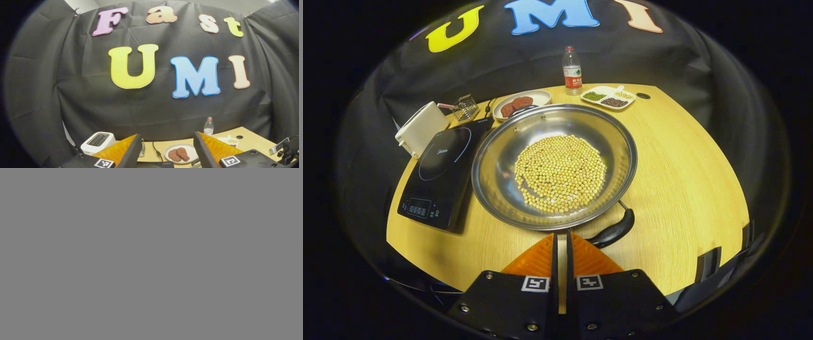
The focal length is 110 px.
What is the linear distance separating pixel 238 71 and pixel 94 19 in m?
1.407

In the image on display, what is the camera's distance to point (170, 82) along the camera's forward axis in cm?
70.0

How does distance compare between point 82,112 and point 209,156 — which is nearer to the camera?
point 209,156

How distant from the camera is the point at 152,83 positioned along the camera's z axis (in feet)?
2.312

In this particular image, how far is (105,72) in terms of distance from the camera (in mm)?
715

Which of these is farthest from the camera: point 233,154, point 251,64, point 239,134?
point 251,64

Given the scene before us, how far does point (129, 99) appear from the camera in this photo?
0.710 m

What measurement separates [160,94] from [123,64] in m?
0.335

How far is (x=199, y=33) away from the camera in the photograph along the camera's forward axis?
0.723 m

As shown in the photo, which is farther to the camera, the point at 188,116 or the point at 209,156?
the point at 188,116

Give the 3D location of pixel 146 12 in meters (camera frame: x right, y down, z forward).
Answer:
(-0.056, -0.729, 0.784)

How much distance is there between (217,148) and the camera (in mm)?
77

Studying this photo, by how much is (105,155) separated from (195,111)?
724 mm

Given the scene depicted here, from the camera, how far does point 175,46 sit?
0.725 meters

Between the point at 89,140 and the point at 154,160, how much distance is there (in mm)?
386

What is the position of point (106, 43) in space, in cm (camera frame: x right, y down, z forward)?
(-34.1, -35.1, 74.3)

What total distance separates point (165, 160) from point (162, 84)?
0.541 m

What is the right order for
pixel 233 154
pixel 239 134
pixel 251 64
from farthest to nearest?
pixel 251 64 → pixel 239 134 → pixel 233 154

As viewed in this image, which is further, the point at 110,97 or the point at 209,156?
the point at 110,97

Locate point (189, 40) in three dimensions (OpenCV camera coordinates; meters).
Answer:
(0.291, -0.374, 0.722)

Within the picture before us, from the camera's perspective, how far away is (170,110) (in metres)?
0.701

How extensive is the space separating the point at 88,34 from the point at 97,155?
1024 mm

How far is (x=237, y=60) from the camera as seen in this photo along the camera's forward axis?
0.663 metres
